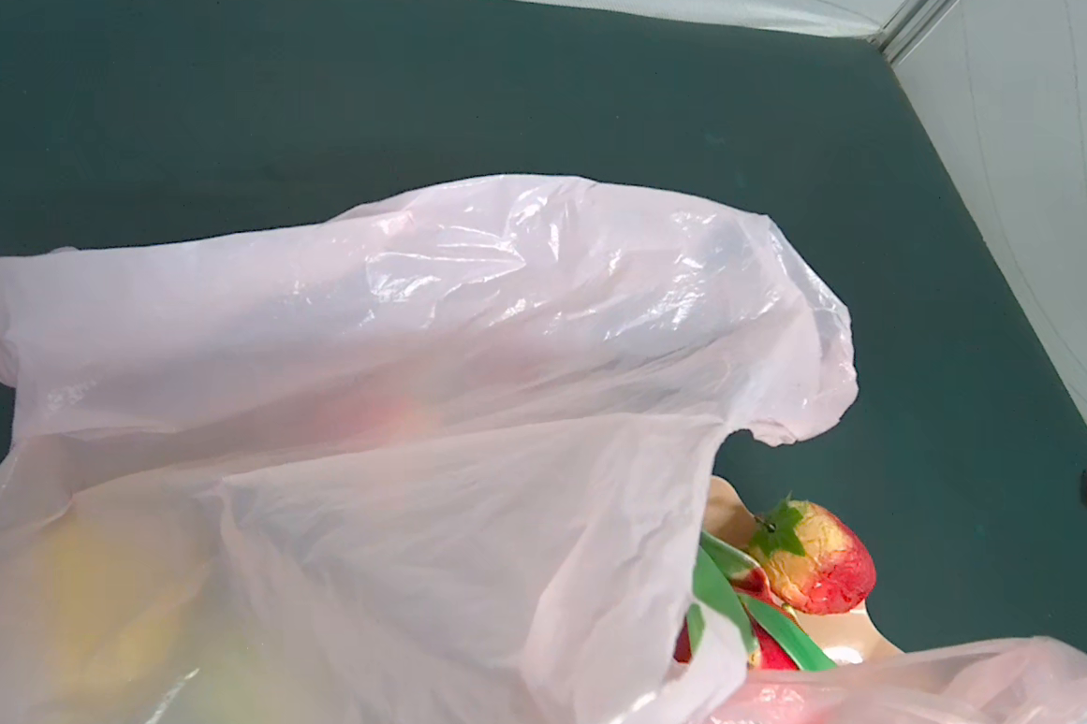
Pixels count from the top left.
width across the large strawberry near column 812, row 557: 5.3 centimeters
